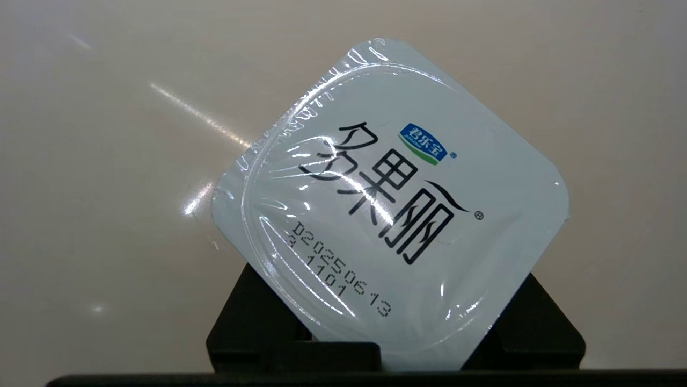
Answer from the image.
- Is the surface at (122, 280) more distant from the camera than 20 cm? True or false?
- false
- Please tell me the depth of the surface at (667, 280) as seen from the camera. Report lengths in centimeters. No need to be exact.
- roughly 14 cm
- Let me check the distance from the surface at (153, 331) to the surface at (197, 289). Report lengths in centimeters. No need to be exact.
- roughly 2 cm
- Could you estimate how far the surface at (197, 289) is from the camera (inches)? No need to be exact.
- roughly 6 in
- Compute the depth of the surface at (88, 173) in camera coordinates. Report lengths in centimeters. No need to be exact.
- roughly 17 cm
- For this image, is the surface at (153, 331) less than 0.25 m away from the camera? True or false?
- true
